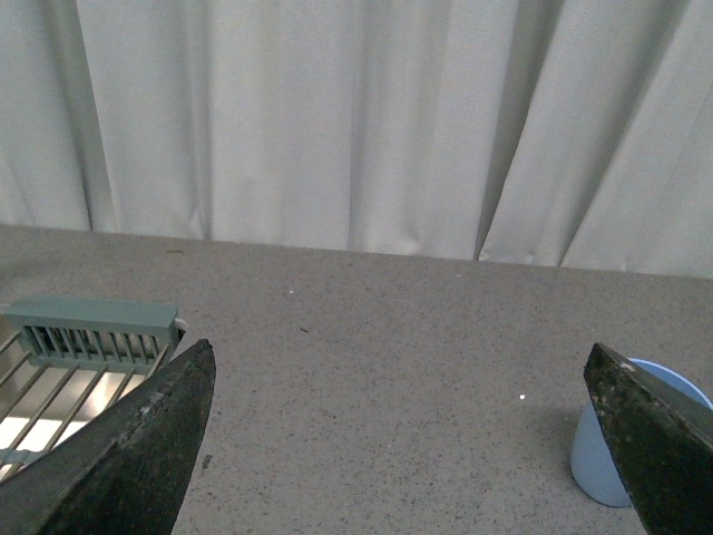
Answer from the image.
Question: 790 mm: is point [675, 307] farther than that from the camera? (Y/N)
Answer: N

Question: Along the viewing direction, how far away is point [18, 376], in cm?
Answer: Estimated at 48.0 cm.

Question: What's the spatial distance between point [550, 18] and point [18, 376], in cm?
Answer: Approximately 70.0 cm.

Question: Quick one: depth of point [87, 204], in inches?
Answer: 25.9 in, roughly.

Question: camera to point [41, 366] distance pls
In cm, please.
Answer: Approximately 49.2 cm.

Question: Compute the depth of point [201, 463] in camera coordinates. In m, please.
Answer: 0.367 m, roughly.

